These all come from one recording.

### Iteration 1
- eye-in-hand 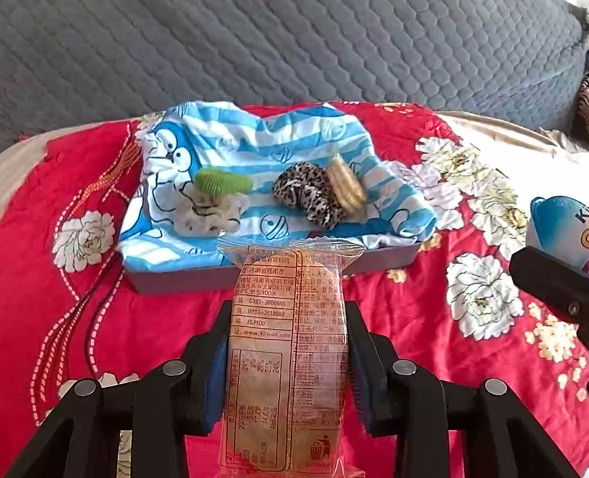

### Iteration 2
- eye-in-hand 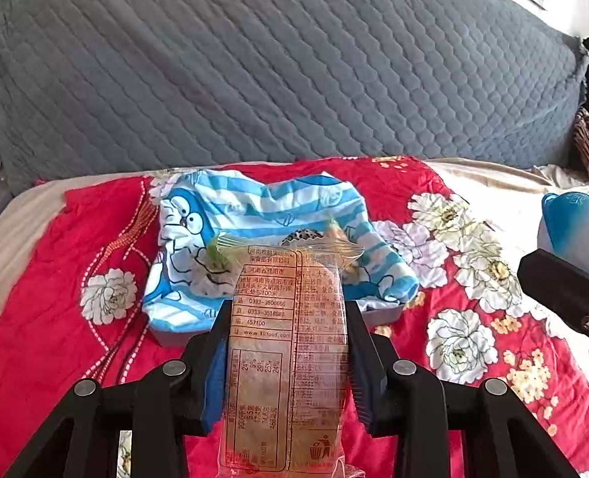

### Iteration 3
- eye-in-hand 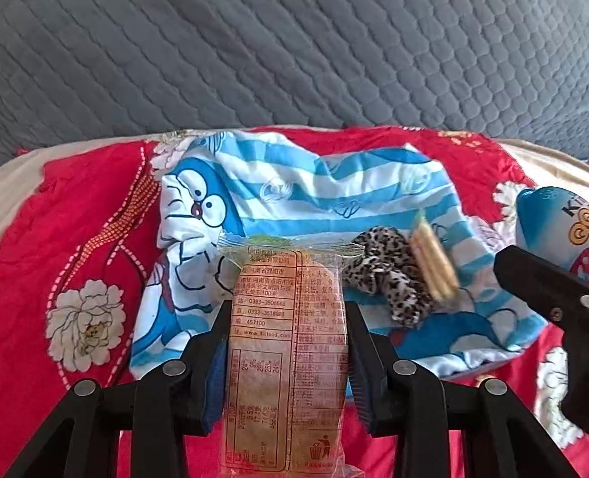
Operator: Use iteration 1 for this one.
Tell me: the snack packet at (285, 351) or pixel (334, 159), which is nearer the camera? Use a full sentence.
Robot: Between the snack packet at (285, 351) and pixel (334, 159), the one more in the foreground is the snack packet at (285, 351).
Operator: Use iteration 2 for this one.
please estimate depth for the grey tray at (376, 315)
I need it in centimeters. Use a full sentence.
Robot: The distance between the lens and the grey tray at (376, 315) is 34.7 cm.
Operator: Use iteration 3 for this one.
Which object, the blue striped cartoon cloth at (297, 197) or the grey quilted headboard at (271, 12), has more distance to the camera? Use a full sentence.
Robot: Comparing the blue striped cartoon cloth at (297, 197) with the grey quilted headboard at (271, 12), the object at greater depth is the grey quilted headboard.
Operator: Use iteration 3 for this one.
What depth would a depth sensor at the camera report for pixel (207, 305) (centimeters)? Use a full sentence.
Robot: Seen from the camera, pixel (207, 305) lies at a depth of 25.8 cm.
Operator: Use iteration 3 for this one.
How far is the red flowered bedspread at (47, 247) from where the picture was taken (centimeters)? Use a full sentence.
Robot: The red flowered bedspread at (47, 247) sits 26.1 cm from the camera.
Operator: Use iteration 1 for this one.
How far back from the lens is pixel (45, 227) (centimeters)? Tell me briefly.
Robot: Pixel (45, 227) is at a depth of 29.8 cm.
